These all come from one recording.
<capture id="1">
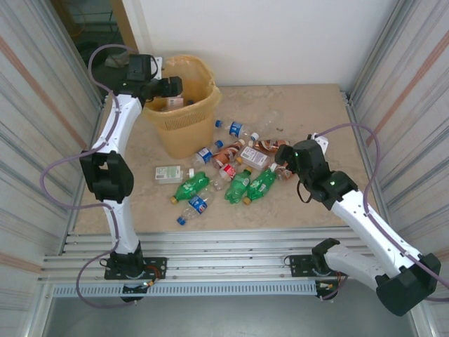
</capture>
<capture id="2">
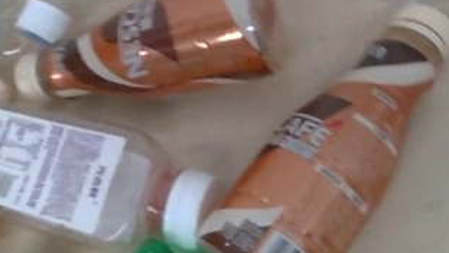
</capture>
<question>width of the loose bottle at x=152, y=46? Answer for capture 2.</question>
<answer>5.1 centimeters</answer>
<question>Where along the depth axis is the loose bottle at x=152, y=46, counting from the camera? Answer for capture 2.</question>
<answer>29.9 centimeters</answer>
